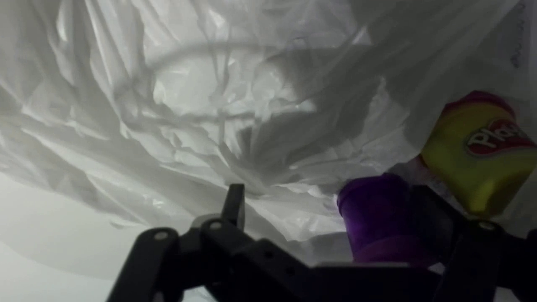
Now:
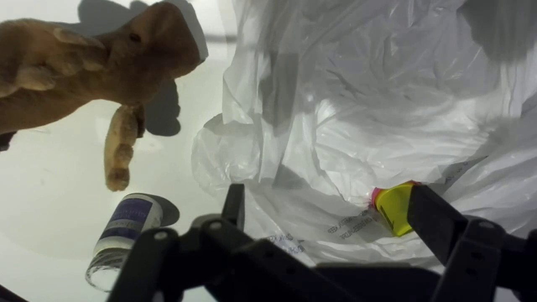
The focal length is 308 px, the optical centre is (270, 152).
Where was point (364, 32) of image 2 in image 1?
out of view
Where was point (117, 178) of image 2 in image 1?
out of view
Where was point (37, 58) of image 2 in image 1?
out of view
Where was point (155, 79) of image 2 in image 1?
out of view
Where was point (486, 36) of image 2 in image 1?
out of view
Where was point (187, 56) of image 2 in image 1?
out of view
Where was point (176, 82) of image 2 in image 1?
out of view
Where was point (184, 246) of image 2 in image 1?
on the gripper
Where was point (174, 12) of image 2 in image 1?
out of view
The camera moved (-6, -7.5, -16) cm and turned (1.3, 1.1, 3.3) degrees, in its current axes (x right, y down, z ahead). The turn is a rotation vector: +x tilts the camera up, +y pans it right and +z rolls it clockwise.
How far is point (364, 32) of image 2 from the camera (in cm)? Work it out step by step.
Same point in image 1: out of view, so can't triangulate
Estimated depth: about 22.5 cm
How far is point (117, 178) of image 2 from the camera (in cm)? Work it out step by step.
Same point in image 1: out of view, so can't triangulate
Estimated depth: about 20.5 cm
